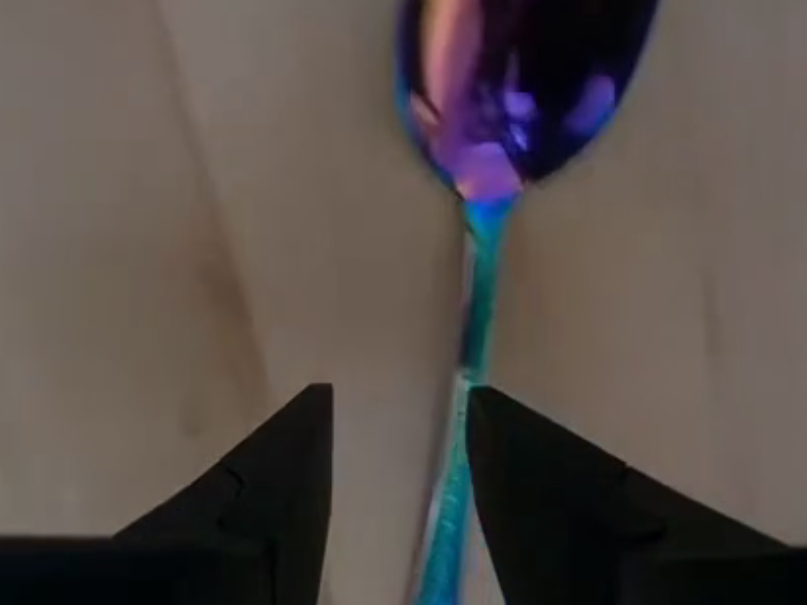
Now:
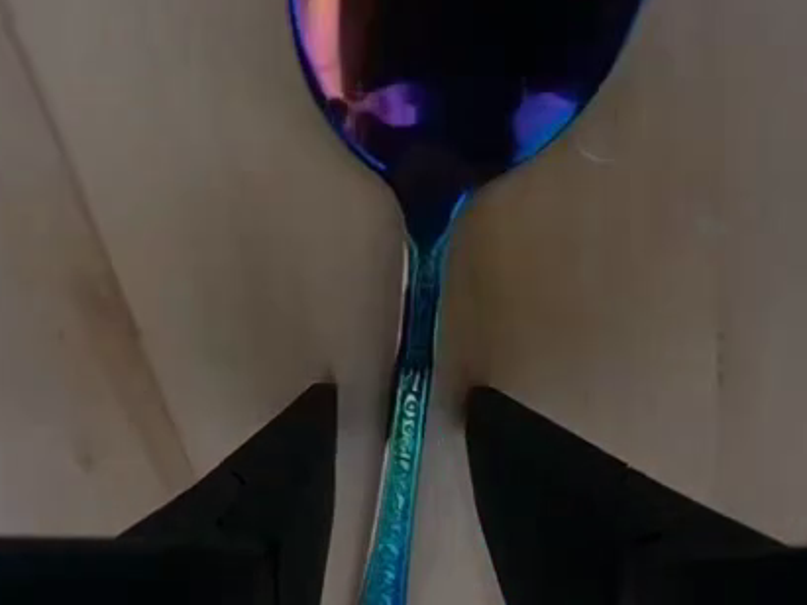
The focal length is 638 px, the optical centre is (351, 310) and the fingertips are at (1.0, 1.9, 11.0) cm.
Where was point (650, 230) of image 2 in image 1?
[652, 237]
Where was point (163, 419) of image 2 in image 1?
[265, 398]
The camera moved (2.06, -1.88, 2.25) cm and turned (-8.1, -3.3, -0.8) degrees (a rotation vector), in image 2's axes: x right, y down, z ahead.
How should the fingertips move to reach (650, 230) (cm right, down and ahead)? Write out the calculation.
Same point in image 1: (652, 237)
Lens distortion: small
Without the rotation = (652, 237) rotated by (8.1, 3.3, 0.8) degrees = (709, 145)
Parallax in y = 145 − 230 = -85 px
Pixels from centre = 145 − 310 = -165 px
Depth = (focal length × move down − pixels from centre × move ahead) ÷ parallax = (638 × (-1.88) − (-165) × 2.25) ÷ (-85) = (-1199.44 − (-371.25)) ÷ (-85) = -828.19 ÷ (-85) = 9.7 cm
Right of the camera = (x − centre x) × depth ÷ focal length = (650 − 351) × 9.7 ÷ 638 = 4.5 cm
Down from the camera = (y − centre y) × depth ÷ focal length = (230 − 310) × 9.7 ÷ 638 = -1.2 cm
Offset = (right, down, depth) − fingertips = (4.5, -1.2, 9.7) − (1.0, 1.9, 11.0) = (3.5, -3.1, -1.3) cm
If I closed now, would that point be between the fingertips? no
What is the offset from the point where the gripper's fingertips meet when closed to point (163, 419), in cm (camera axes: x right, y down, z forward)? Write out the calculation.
Same point in image 1: (265, 398)
Lens distortion: small
Without the rotation = (265, 398) rotated by (8.1, 3.3, 0.8) degrees = (302, 306)
Parallax in x = 302 − 163 = 139 px
Pixels from centre = 302 − 351 = -49 px
Depth = (focal length × move right − pixels from centre × move ahead) ÷ parallax = (638 × 2.06 − (-49) × 2.25) ÷ 139 = (1314.28 − (-110.25)) ÷ 139 = 1424.53 ÷ 139 = 10.2 cm
Right of the camera = (x − centre x) × depth ÷ focal length = (163 − 351) × 10.2 ÷ 638 = -3.0 cm
Down from the camera = (y − centre y) × depth ÷ focal length = (419 − 310) × 10.2 ÷ 638 = 1.7 cm
Offset = (right, down, depth) − fingertips = (-3.0, 1.7, 10.2) − (1.0, 1.9, 11.0) = (-4.0, -0.2, -0.8) cm
If I closed now, would that point be between the fingertips? maybe
